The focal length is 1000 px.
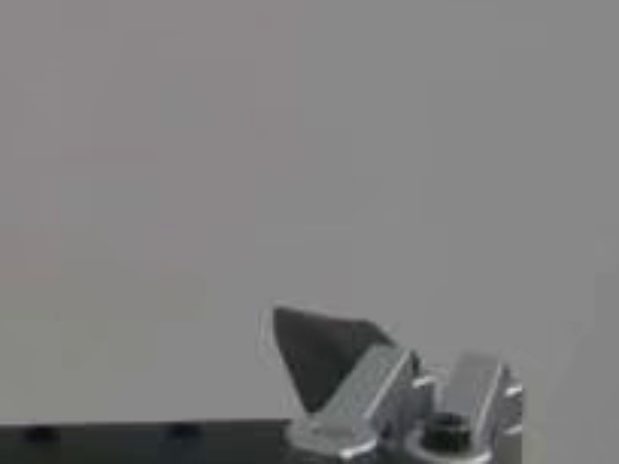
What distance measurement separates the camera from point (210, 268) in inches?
22.29

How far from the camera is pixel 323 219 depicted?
1.930 ft

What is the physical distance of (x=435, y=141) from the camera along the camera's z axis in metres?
0.607

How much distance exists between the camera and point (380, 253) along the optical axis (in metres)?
0.604

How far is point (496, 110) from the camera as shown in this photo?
61.7 centimetres

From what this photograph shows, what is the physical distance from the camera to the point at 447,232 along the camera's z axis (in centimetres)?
61.7

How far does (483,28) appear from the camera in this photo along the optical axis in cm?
60.6
